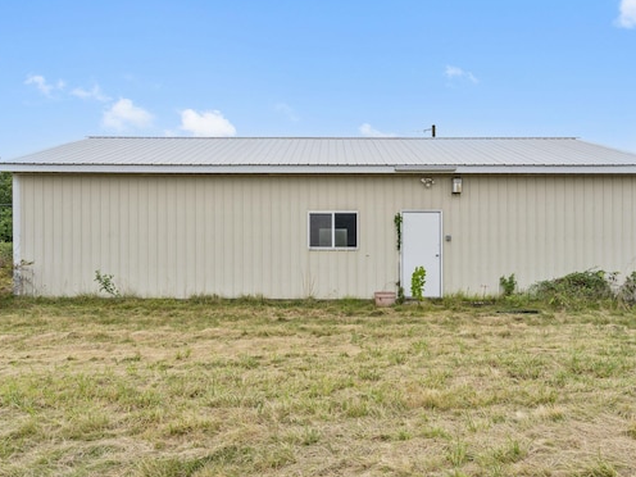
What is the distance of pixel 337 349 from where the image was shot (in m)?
4.76

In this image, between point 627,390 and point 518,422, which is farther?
point 627,390

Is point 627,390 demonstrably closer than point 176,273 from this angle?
Yes

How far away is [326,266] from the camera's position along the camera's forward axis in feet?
26.8

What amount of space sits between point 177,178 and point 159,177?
0.33 meters

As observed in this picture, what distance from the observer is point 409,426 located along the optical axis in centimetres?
265

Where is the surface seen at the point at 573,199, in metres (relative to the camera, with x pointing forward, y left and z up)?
(7.95, -4.67, 0.71)

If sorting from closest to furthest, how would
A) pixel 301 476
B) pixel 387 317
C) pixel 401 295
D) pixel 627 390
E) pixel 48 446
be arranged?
pixel 301 476
pixel 48 446
pixel 627 390
pixel 387 317
pixel 401 295

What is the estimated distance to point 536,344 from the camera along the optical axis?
4815 mm

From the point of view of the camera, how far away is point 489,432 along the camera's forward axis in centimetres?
253

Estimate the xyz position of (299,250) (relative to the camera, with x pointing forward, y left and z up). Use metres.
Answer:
(8.21, 0.34, -0.23)

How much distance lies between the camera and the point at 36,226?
8.27 metres

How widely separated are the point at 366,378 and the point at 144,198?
6.20 metres

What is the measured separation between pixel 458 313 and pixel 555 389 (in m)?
3.70

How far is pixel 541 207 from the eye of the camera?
26.3 ft

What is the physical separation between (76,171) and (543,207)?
27.8 ft

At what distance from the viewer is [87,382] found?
355cm

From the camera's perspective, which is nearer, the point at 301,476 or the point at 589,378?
the point at 301,476

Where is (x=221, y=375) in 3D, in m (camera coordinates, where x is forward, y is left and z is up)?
(3.76, 0.82, -1.16)

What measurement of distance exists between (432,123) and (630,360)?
13.8 m

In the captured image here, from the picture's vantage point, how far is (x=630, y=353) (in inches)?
169

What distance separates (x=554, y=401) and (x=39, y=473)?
3.14 meters

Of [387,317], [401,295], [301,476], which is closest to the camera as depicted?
[301,476]
